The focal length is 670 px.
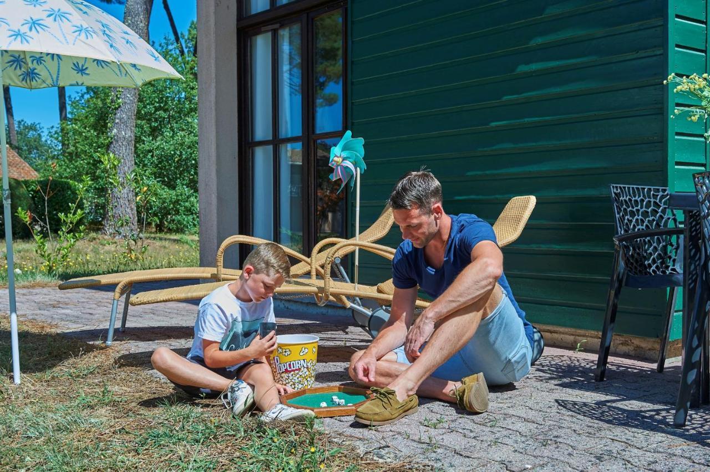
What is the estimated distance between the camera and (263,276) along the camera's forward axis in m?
2.88

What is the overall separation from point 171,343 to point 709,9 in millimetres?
4010

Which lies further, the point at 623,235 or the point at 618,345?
the point at 618,345

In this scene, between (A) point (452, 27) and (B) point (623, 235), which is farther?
(A) point (452, 27)

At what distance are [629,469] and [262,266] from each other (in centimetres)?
159

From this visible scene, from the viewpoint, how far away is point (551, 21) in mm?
4398

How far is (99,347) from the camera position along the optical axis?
445 cm

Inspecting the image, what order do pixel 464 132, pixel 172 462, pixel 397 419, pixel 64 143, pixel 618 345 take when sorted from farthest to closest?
pixel 64 143
pixel 464 132
pixel 618 345
pixel 397 419
pixel 172 462

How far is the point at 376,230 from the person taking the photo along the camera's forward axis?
5.07 m

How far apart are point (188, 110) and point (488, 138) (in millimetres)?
19632

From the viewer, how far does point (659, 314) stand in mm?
3857

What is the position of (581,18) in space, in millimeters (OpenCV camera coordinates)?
(1425, -1373, 4254)

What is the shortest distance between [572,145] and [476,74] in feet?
3.19

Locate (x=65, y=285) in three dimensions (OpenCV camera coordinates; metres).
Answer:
(-1.86, 0.32, 4.34)

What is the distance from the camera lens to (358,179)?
457 centimetres

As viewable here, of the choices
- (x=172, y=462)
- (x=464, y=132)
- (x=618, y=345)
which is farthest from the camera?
(x=464, y=132)

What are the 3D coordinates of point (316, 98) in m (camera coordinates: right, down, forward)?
(-0.37, -1.34, 6.55)

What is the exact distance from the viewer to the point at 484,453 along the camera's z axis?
92.3 inches

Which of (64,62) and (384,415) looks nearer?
(384,415)

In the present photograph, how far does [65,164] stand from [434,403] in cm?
2259

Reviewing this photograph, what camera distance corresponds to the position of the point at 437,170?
5.18 m

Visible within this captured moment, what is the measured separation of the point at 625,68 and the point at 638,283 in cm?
141

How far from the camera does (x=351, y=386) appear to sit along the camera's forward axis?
3.18 meters
